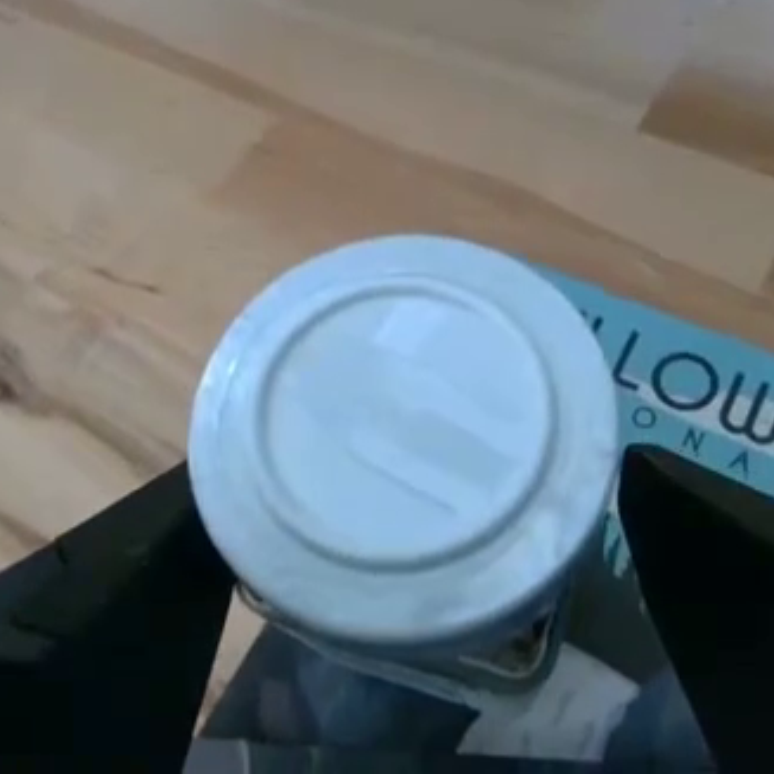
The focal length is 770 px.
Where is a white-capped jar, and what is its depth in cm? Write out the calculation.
Pixel: (405, 441)
Edges: (190, 443), (616, 443)
Apparent size = 616 − 190 = 426 px
Real size ≈ 4.6 cm
Depth = focal length × real size / apparent size = 770 × 4.6 / 426 = 8.3 cm
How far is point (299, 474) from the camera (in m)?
0.08
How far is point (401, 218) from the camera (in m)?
0.23
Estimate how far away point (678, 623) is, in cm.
9.7
